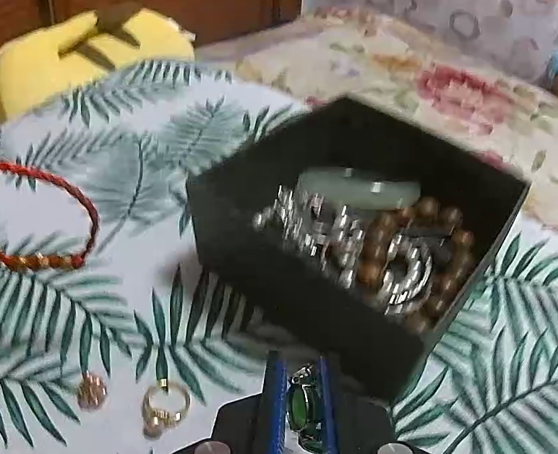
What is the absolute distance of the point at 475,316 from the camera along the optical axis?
21.5cm

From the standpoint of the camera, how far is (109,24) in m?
0.653

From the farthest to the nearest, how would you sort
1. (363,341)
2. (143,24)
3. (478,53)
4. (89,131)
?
(478,53) → (143,24) → (89,131) → (363,341)

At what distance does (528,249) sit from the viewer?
25.0 centimetres

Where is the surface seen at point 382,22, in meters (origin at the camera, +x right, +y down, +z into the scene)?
(0.323, -0.660, 1.297)

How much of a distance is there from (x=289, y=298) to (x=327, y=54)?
1.041 m

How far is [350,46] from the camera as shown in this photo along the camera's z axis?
1.158 m

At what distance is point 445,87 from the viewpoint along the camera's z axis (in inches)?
42.17

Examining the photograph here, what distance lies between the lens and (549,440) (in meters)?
0.162

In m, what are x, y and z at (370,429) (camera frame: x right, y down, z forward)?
(0.019, 0.043, 0.086)

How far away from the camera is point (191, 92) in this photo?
38.5 centimetres

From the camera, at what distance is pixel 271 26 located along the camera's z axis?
51.36 inches

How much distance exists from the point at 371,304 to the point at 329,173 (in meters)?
0.120

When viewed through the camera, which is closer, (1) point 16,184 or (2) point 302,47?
(1) point 16,184

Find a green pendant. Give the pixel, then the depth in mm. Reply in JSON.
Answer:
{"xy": [303, 406], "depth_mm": 111}

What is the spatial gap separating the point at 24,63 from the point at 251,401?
2.125ft

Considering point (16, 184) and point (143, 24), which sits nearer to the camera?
point (16, 184)

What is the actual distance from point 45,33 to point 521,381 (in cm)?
74.0
